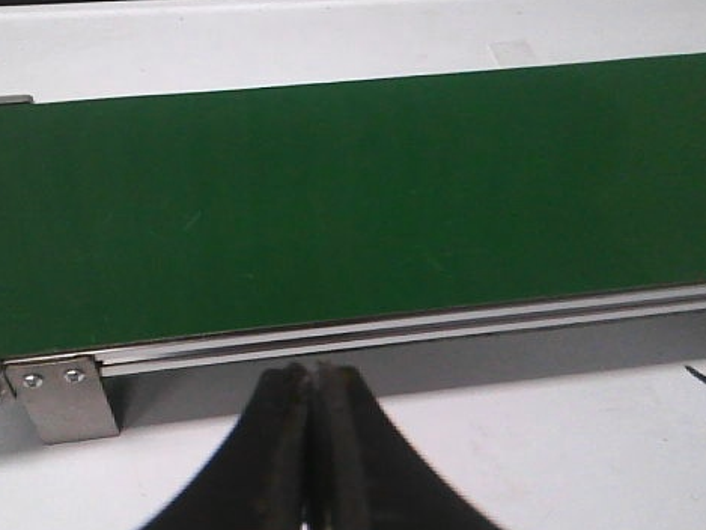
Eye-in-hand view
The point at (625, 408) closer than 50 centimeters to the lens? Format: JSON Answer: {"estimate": true}
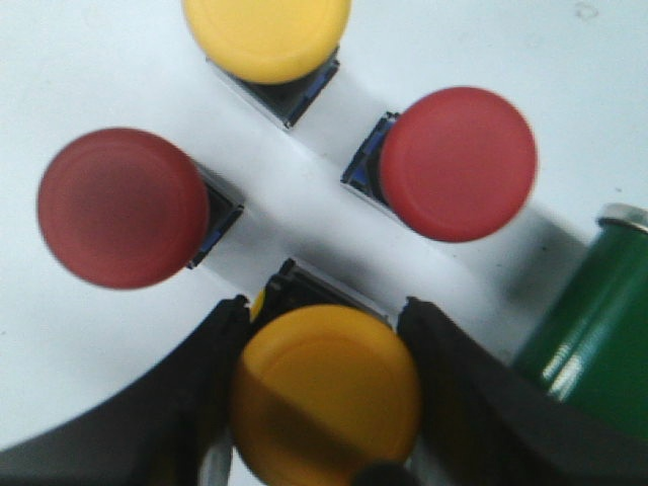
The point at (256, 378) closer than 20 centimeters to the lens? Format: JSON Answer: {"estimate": true}
